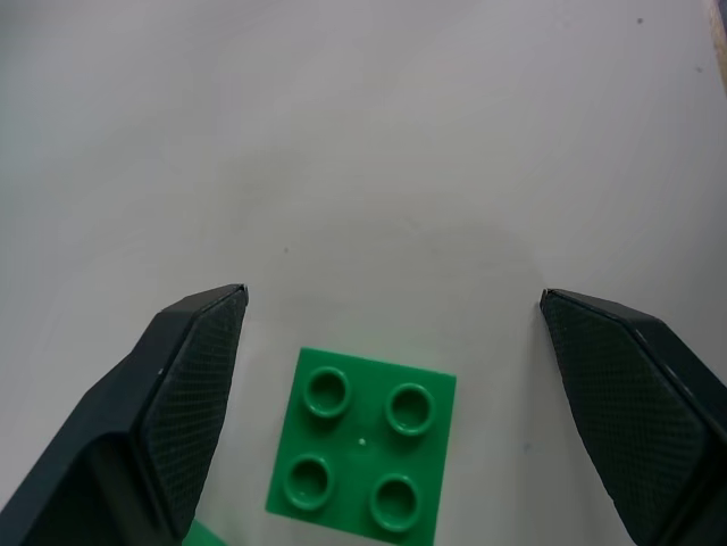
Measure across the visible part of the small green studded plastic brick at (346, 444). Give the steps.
Real size ≈ 3.0 cm
Opposite edges: (282, 433), (444, 463)
Apparent size = √((444 − 282)² + (463 − 433)²) = 165 px
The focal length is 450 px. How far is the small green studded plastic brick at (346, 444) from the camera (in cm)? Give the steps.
Depth = focal length × real size ÷ apparent size = 450 × 3.0 ÷ 165 = 8.2 cm
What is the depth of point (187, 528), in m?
0.069
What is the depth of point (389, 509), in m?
0.078
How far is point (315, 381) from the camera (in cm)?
8.6
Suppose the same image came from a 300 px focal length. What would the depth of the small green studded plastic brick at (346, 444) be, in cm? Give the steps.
Depth = focal length × real size ÷ apparent size = 300 × 3.0 ÷ 165 = 5.5 cm
